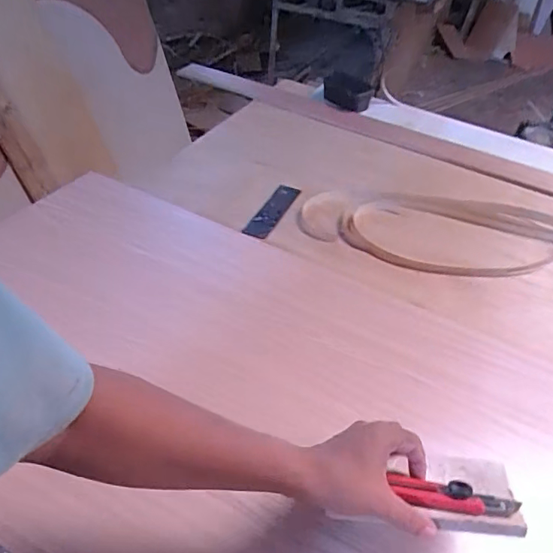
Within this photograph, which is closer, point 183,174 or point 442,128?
point 183,174

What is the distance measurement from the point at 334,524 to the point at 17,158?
5.869 feet

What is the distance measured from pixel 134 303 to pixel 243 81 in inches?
34.94

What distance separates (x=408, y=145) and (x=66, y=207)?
2.687 feet

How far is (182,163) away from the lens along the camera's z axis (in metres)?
1.14

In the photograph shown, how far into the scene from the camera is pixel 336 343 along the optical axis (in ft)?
2.50

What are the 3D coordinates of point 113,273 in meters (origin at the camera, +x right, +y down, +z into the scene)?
(-0.292, -0.005, 0.876)

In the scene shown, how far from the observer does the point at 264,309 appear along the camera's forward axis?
2.670 feet

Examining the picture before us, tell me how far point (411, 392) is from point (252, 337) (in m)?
0.25

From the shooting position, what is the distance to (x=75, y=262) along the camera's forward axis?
91.4 cm

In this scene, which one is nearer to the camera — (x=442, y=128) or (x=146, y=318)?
(x=146, y=318)

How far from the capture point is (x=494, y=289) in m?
0.88

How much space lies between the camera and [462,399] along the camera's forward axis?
695 millimetres

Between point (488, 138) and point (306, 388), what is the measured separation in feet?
3.16

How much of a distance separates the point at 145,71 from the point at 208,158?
160.2cm

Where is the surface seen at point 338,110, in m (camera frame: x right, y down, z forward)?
(0.177, -0.476, 1.396)

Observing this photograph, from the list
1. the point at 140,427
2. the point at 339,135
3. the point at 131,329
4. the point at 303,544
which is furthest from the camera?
the point at 339,135

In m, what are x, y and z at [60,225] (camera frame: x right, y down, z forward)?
(-0.426, -0.100, 0.962)

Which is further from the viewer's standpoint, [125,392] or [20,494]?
[20,494]

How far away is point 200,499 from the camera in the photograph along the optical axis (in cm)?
56.4

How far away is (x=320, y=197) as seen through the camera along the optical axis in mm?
1064

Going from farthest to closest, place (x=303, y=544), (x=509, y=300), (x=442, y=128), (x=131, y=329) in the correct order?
(x=442, y=128)
(x=509, y=300)
(x=131, y=329)
(x=303, y=544)

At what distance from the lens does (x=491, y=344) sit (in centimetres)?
77.6
